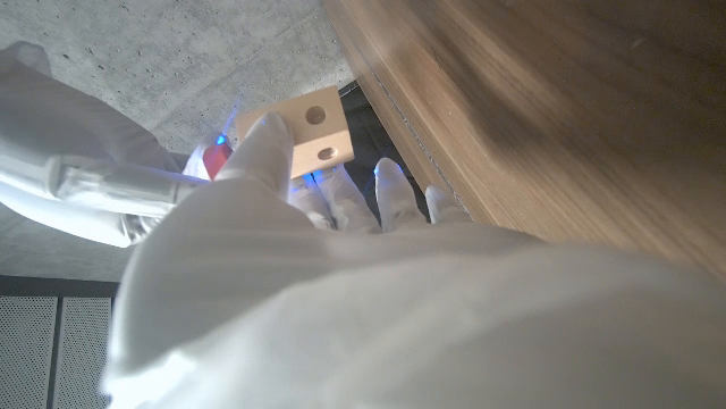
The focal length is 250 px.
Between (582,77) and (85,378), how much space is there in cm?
176.1

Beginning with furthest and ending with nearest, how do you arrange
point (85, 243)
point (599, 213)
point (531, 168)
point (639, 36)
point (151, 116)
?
point (85, 243) > point (151, 116) > point (531, 168) > point (599, 213) > point (639, 36)

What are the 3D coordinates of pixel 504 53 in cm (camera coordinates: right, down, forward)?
(7.9, -7.8, 13.7)

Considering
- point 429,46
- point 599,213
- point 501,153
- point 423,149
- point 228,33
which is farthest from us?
point 228,33

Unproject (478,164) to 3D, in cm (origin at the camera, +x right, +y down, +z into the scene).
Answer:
(11.4, -4.1, 23.9)

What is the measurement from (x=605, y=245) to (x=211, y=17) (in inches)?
33.24

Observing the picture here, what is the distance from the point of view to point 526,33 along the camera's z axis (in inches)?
4.59

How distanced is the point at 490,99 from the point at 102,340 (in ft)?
5.819

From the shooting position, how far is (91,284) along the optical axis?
4.083 ft

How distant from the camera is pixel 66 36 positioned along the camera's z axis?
56.1 centimetres

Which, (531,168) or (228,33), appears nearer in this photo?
(531,168)

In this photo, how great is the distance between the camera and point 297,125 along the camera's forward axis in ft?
0.486

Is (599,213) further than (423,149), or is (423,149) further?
(423,149)

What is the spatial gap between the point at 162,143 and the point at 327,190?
3.053ft

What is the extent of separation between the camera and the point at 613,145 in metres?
0.103

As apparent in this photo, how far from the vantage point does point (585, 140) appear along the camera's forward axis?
114mm

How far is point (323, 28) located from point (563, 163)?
0.810 meters

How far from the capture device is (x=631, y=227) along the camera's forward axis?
113mm

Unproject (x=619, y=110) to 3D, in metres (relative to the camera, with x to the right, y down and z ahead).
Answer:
(0.097, -0.034, 0.094)

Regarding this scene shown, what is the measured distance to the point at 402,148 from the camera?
2.002 ft

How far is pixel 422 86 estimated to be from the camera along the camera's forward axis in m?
0.282

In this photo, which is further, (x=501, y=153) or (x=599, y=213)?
(x=501, y=153)

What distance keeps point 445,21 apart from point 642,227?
0.157 metres
